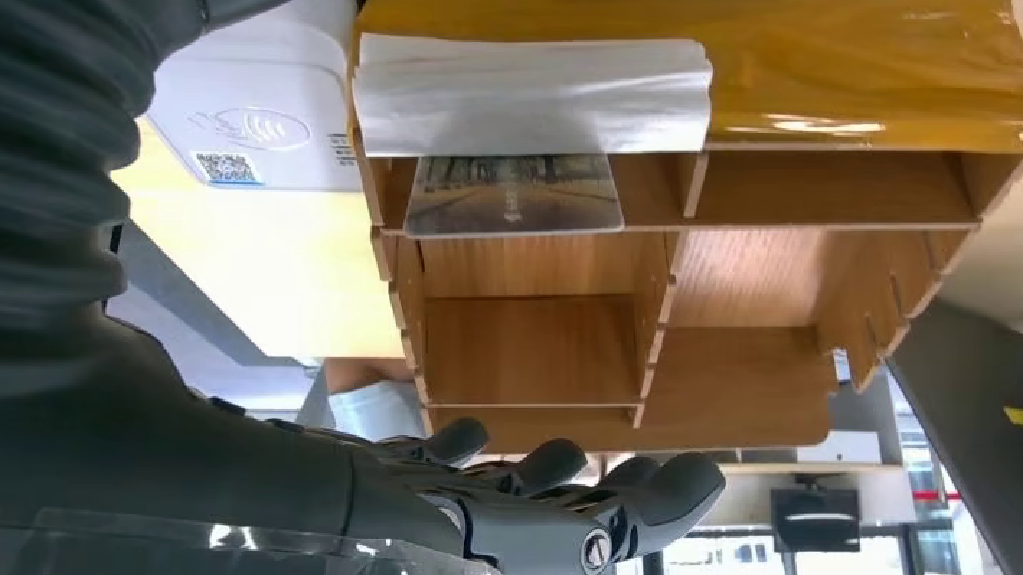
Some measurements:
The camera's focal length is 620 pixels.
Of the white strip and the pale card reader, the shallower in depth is the white strip.
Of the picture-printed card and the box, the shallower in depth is the picture-printed card.
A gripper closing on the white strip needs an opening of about 3.0 cm.
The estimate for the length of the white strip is 9.3 cm.
